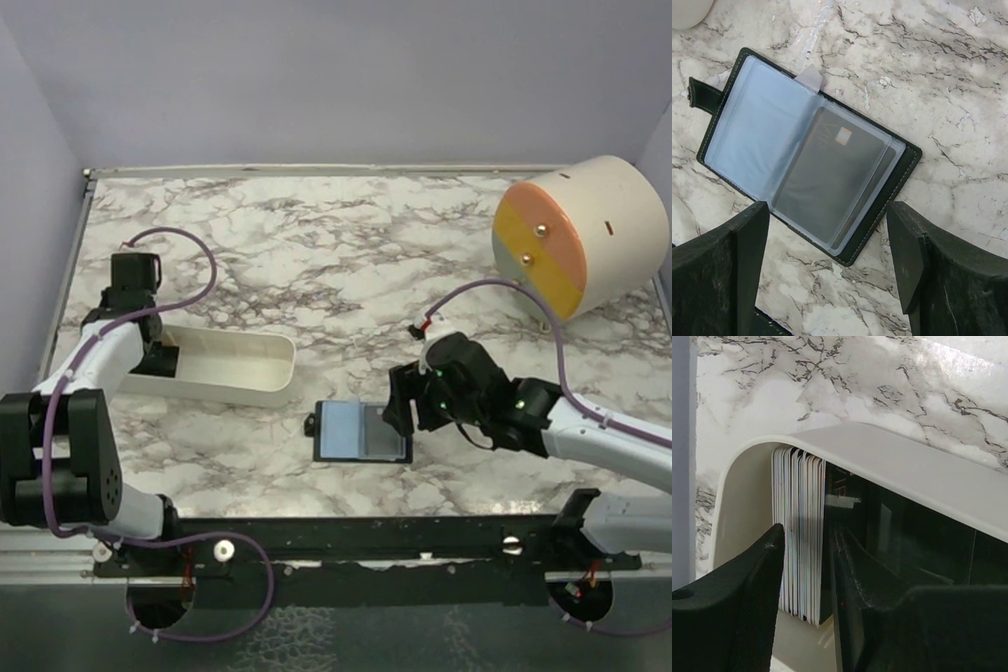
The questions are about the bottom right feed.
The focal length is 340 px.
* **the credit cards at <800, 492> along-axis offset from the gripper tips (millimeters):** 13
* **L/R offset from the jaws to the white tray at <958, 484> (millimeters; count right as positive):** +58
